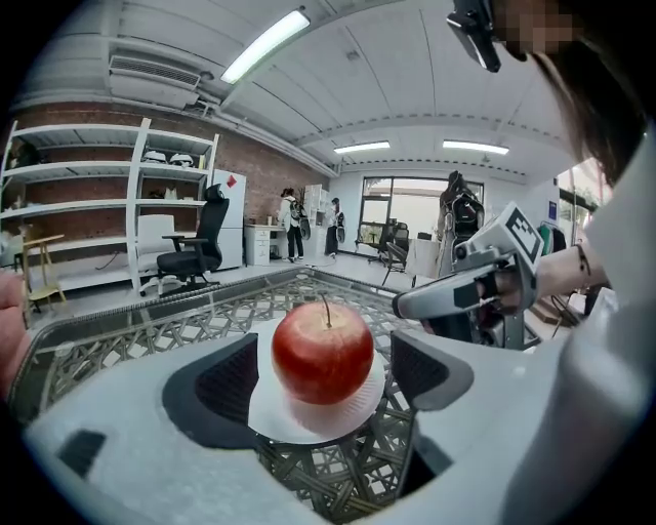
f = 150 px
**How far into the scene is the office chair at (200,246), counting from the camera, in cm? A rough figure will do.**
107 centimeters

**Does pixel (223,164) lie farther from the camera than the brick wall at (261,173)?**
nope

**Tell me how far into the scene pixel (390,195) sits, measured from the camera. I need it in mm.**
4472 millimeters

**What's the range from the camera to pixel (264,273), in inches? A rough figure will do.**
93 inches

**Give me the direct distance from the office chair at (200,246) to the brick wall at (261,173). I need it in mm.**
2610 millimeters

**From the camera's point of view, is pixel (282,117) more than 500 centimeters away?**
nope

